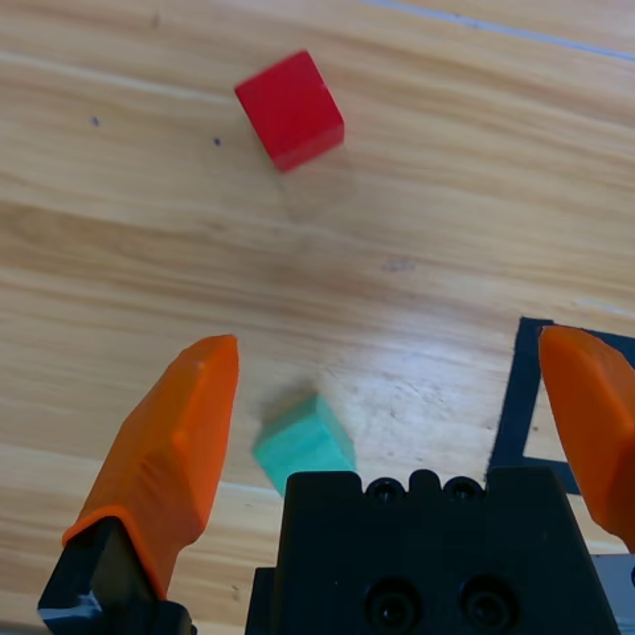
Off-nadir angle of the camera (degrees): 6
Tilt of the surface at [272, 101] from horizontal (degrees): 2
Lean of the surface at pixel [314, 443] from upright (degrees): 87
